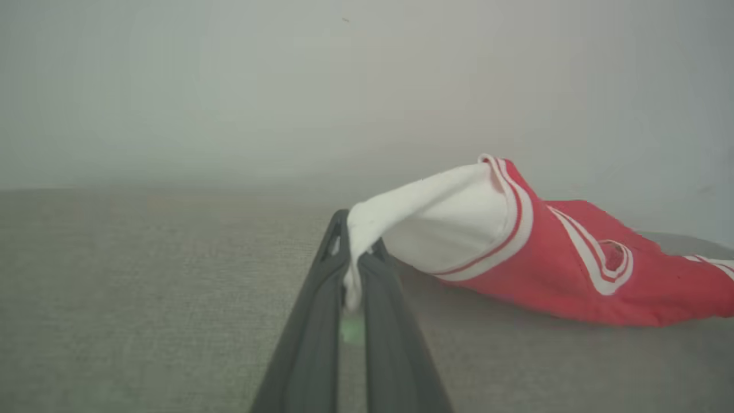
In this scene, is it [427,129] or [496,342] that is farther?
[427,129]

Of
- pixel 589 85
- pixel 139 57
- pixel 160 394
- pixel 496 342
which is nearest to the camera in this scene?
pixel 160 394

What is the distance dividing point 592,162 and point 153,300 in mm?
611

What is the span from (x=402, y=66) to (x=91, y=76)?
392mm

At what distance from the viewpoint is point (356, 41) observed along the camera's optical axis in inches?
13.28

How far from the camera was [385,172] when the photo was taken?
446 mm

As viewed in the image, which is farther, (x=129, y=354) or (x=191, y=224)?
(x=191, y=224)

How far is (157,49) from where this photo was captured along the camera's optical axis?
32.6cm

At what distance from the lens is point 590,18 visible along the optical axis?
0.337m

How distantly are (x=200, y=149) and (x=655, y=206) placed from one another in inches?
33.12

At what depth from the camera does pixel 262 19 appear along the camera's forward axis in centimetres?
31.7

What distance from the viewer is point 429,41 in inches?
13.45

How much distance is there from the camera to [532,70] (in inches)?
14.54

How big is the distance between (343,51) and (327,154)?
0.142m

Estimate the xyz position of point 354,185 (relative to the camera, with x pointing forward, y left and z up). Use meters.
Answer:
(0.457, 0.017, 0.020)

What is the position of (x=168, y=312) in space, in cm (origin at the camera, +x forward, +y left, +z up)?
(18.4, 13.1, -7.6)

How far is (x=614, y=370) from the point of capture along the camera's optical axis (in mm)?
210

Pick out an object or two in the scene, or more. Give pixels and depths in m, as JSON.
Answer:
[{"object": "pale wall", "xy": [344, 86], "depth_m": 0.367}]
